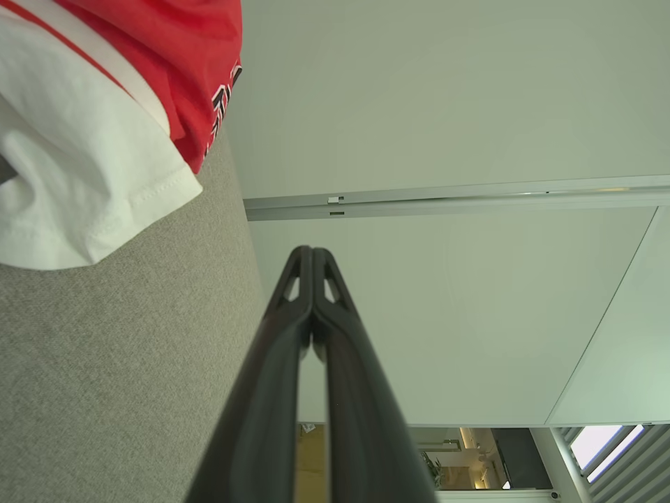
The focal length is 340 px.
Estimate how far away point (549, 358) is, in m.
1.034
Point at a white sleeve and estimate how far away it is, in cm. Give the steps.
Position in the image: (106, 177)
Endpoints: (51, 35), (88, 265)
Span in pixels = √((88 − 51)² + (265 − 35)²) = 233 px
Actual span ≈ 8.3 cm
Depth = focal length × actual span ÷ span in pixels = 340 × 8.3 ÷ 233 = 12.1 cm
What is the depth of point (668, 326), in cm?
92.5
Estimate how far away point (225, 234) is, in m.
0.349
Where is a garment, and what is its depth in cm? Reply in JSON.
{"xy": [102, 140], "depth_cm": 12.5}
